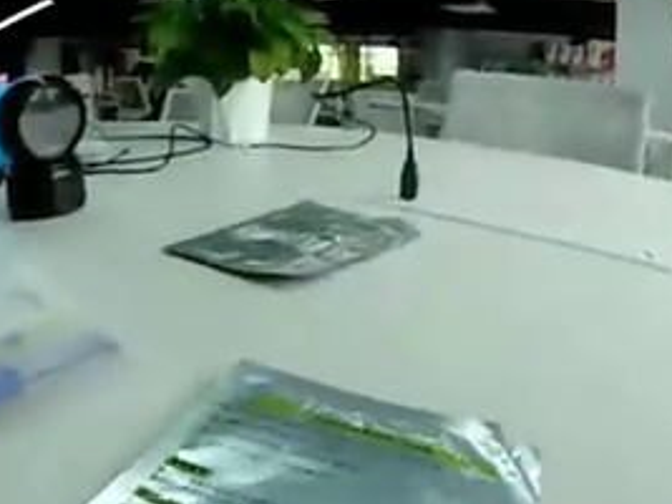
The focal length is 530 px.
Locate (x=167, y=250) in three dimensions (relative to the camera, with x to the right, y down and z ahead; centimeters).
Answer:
(-11.4, -0.2, 35.1)

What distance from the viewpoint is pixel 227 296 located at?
28.6 cm

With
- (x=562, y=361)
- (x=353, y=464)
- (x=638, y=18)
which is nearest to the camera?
(x=353, y=464)

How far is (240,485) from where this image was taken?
139 millimetres

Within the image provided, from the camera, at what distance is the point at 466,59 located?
17.826ft

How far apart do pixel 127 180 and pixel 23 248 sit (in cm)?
27.0

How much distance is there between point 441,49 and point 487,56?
494mm

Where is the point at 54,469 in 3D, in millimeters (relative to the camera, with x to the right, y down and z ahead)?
(-89, 68, 143)

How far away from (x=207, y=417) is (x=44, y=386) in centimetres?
7.4

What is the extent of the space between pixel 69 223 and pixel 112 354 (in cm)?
26.9

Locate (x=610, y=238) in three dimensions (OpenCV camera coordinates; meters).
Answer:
(0.240, -0.016, 0.424)

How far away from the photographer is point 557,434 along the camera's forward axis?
177 mm

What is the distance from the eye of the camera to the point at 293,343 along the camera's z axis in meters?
0.237

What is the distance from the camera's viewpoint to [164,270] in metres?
0.319

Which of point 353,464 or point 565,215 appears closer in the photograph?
point 353,464

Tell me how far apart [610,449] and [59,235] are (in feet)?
1.343

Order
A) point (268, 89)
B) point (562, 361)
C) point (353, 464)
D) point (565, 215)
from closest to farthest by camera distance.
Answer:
1. point (353, 464)
2. point (562, 361)
3. point (565, 215)
4. point (268, 89)

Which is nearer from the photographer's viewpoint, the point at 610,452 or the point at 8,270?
the point at 610,452

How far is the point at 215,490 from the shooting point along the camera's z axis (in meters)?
0.137

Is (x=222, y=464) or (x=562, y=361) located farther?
(x=562, y=361)

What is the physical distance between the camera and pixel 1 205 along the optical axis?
1.672 ft

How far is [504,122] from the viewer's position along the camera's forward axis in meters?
1.083

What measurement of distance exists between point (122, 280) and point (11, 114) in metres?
0.249
